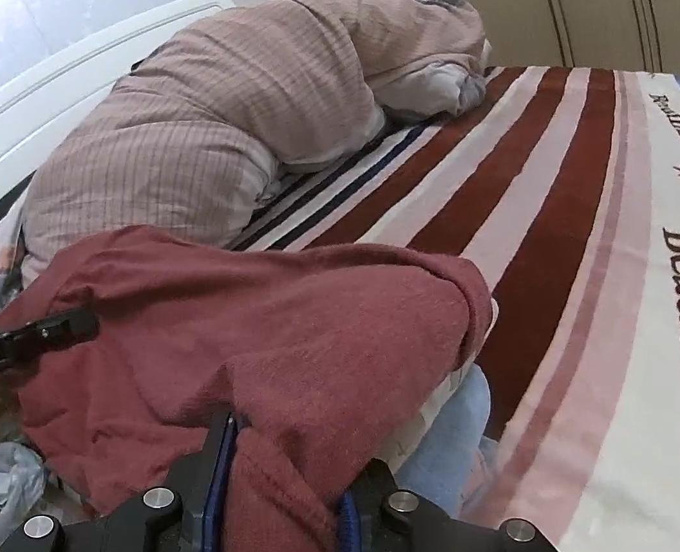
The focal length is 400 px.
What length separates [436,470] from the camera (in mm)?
156

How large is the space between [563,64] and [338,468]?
2050 millimetres

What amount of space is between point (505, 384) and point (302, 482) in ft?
0.828

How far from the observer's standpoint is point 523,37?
4.899 feet

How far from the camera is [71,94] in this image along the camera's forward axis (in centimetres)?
101.8

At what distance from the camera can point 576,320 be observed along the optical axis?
0.310 m

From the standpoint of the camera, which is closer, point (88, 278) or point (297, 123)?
point (88, 278)

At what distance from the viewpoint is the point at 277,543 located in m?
0.068

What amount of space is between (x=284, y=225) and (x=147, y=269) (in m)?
0.446

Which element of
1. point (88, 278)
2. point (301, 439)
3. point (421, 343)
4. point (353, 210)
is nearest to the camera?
point (301, 439)

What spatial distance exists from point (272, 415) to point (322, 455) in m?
0.015

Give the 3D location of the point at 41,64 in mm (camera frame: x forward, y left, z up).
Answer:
(914, 943, 772)

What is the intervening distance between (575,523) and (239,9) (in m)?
0.790

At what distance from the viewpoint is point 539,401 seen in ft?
0.860

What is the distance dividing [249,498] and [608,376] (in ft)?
0.988

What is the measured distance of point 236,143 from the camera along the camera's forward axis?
0.563m

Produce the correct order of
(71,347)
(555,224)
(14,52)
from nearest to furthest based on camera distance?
1. (71,347)
2. (555,224)
3. (14,52)

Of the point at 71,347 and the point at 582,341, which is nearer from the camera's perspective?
the point at 71,347

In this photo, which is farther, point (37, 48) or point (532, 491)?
point (37, 48)

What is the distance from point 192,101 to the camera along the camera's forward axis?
0.522 metres

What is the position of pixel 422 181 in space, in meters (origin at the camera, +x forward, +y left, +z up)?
(0.624, -0.136, 0.153)

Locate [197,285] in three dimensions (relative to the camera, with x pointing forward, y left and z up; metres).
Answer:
(0.198, 0.074, -0.004)

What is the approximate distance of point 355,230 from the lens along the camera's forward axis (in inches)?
22.38
